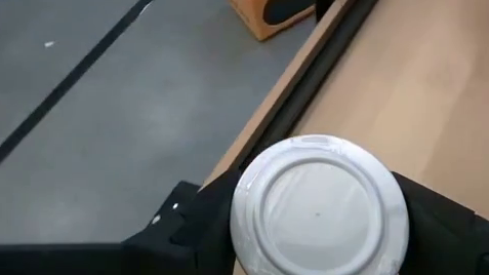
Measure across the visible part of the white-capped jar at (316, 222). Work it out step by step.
True size ≈ 4.5 cm
Edge pixels: (231, 222), (408, 222)
Apparent size = 408 − 231 = 177 px
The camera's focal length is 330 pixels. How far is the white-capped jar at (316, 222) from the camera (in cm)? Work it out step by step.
Distance = focal length × true size ÷ apparent size = 330 × 4.5 ÷ 177 = 8.4 cm
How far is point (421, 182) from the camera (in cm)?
23.8
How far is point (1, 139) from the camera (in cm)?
141.4
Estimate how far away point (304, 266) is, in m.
0.08
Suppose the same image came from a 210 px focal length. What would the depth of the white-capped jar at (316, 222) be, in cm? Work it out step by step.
Distance = focal length × true size ÷ apparent size = 210 × 4.5 ÷ 177 = 5.3 cm
